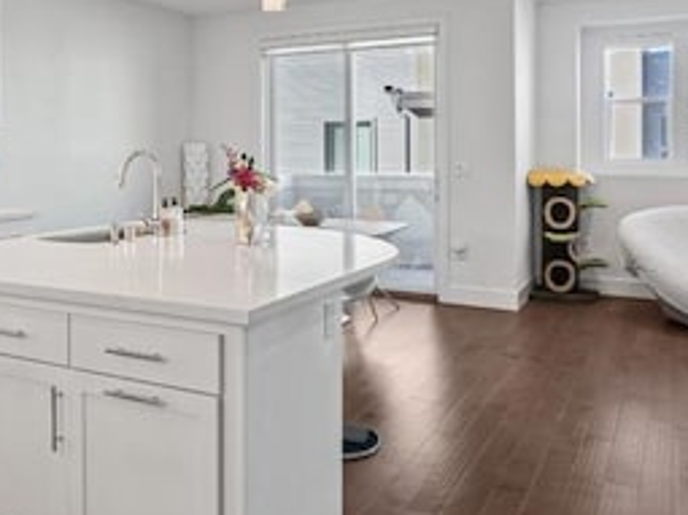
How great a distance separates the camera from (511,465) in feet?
11.1

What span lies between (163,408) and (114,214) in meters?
4.65

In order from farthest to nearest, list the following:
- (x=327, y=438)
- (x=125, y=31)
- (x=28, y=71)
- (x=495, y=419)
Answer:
(x=125, y=31)
(x=28, y=71)
(x=495, y=419)
(x=327, y=438)

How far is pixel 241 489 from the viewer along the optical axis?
199 centimetres

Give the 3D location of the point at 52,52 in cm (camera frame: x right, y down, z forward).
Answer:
(-223, -156, 548)

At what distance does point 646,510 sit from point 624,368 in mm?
1864

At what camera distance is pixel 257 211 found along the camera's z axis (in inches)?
116

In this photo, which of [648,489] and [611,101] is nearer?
[648,489]

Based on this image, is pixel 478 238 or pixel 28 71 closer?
pixel 28 71

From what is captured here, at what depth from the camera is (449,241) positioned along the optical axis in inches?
253

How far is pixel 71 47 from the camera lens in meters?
5.66

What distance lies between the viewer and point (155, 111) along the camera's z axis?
6801 millimetres

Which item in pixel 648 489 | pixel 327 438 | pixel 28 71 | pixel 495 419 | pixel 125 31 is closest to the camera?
pixel 327 438

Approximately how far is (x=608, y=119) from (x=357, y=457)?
463cm

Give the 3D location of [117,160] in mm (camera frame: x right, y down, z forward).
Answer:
(-1951, -844, 6349)

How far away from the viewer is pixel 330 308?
2411 mm

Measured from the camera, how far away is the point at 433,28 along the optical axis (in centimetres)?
627

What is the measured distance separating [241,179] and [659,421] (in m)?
2.35

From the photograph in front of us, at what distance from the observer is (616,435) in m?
3.73

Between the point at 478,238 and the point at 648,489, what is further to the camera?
the point at 478,238

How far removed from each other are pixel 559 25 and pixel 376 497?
5.10m

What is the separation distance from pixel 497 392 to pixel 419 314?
1.91 meters

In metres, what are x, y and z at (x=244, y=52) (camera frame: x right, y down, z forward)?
(-0.96, -1.97, 7.04)
